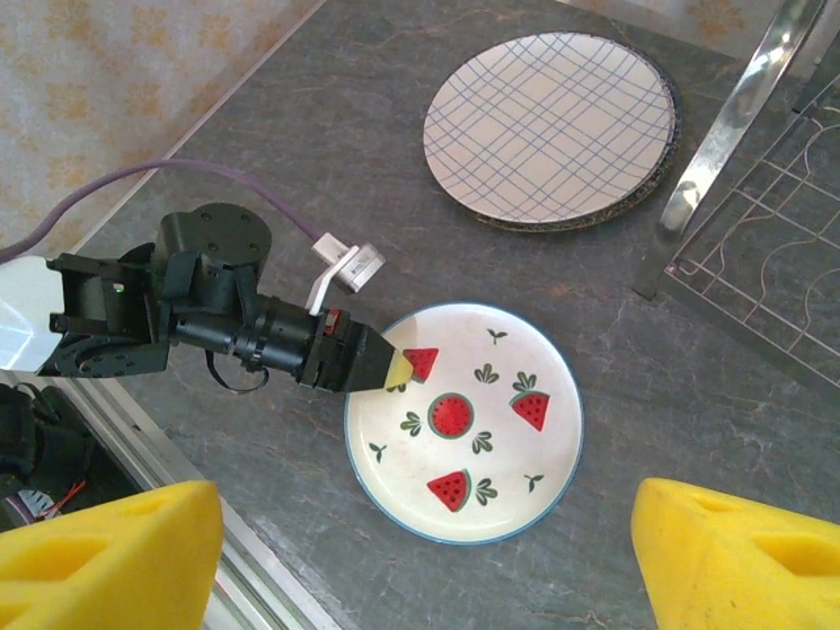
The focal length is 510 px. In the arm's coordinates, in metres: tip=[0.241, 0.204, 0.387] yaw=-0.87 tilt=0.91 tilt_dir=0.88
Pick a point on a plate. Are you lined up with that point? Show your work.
Plate: at (465, 453)
Going straight down, the gripper lands at: (526, 537)
Gap right in the image ≈ -0.047 m
Gap up in the image ≈ 0.068 m
Image right, in the arm's axes = (cos(yaw), sin(yaw)) = (cos(-0.87), sin(-0.87)) = (0.645, -0.764)
Image up, in the arm's axes = (-sin(yaw), cos(yaw)) = (0.764, 0.645)
Move = gap right * image right + gap up * image up = -0.047 * (0.645, -0.764) + 0.068 * (0.764, 0.645) = (0.022, 0.080) m
Goal = tip + move = (0.241, 0.204) + (0.022, 0.080) = (0.263, 0.284) m
Distance to move = sqrt(0.022^2 + 0.080^2) = 0.083 m
Lined up (within 0.02 m)? 0.083 >= 0.02, so no
